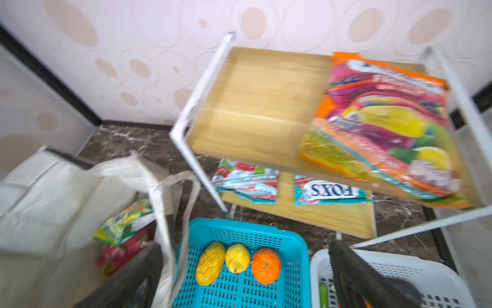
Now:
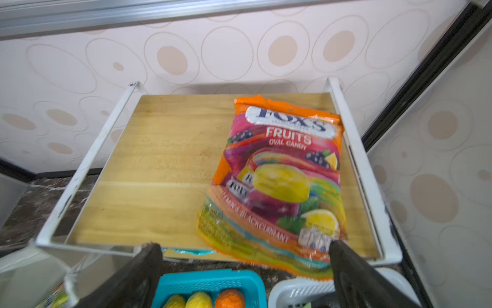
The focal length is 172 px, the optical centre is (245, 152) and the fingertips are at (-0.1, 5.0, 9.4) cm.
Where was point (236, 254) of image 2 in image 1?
[345, 172]
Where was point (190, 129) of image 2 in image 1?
[281, 78]
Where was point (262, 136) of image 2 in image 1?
[369, 81]
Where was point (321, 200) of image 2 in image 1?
[435, 140]
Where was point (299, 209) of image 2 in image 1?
[413, 143]
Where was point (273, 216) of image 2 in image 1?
[386, 145]
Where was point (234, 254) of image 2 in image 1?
[344, 171]
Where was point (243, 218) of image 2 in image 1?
[354, 143]
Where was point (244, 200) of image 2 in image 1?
[353, 131]
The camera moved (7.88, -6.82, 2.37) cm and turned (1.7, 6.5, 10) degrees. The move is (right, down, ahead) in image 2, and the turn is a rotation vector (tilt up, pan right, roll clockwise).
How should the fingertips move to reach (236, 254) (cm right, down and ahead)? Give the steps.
In image 1: (345, 172)
Lens distortion: small
Without the rotation = (345, 172) rotated by (-1.7, -6.5, -10) degrees = (323, 161)
Disparity in y = 161 - 254 = -93 px
Pixels from centre = 161 - 152 = 9 px
Depth = (focal length * move down - pixels from centre * move ahead) / disparity = (172 * (-6.82) - 9 * 2.37) / (-93) = (-1173.04 - 21.33) / (-93) = -1194.37 / (-93) = 12.8 cm
Right of the camera ~ -0.7 cm
Down from the camera ~ 7.1 cm
Offset = (right, down, depth) - fingertips = (-0.7, 7.1, 12.8) - (-0.1, 5.0, 9.4) = (-0.6, 2.1, 3.4) cm
Between the fingers? no
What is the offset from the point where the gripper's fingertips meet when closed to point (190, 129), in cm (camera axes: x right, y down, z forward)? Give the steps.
In image 1: (281, 78)
Lens distortion: small
Without the rotation = (281, 78) rotated by (-1.7, -6.5, -10) degrees = (248, 82)
Disparity in x = 248 - 190 = 58 px
Pixels from centre = 248 - 245 = 3 px
Depth = (focal length * move right - pixels from centre * move ahead) / disparity = (172 * 7.88 - 3 * 2.37) / 58 = (1355.36 - 7.11) / 58 = 1348.25 / 58 = 23.2 cm
Right of the camera ~ -7.5 cm
Down from the camera ~ -2.9 cm
Offset = (right, down, depth) - fingertips = (-7.5, -2.9, 23.2) - (-0.1, 5.0, 9.4) = (-7.4, -7.9, 13.8) cm
Between the fingers? no
